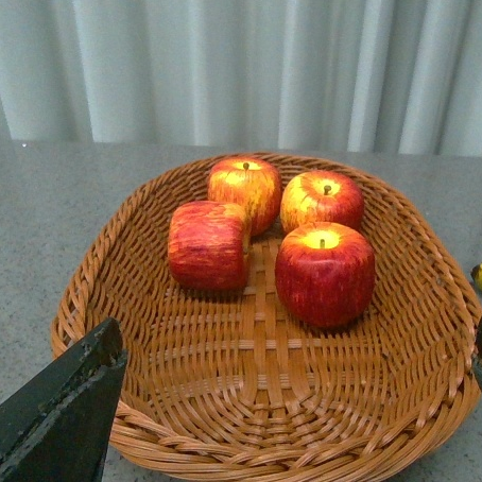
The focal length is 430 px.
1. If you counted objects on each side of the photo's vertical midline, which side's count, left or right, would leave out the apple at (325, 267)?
Left.
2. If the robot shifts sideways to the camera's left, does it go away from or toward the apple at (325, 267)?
Away from.
